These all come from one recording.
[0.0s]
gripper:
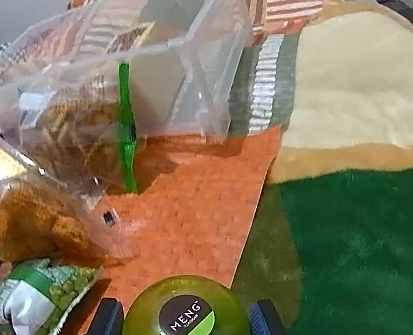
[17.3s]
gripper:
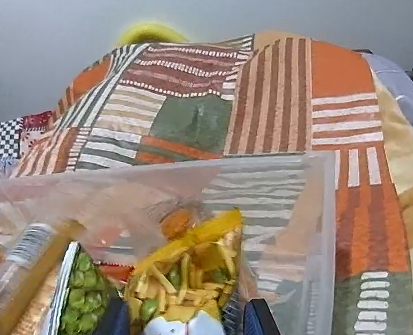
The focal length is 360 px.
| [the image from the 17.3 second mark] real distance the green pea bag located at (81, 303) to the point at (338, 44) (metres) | 1.55 |
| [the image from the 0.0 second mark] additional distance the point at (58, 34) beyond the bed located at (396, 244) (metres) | 0.22 |
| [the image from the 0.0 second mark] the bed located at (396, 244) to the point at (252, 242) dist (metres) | 0.07 |
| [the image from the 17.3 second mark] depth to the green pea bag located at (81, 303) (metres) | 0.14 |
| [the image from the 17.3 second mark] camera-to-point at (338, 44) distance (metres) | 1.42 |
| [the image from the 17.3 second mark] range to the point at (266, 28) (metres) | 1.40 |
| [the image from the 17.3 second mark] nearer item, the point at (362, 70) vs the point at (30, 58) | point at (362, 70) |
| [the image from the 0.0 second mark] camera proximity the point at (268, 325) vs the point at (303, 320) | point at (268, 325) |
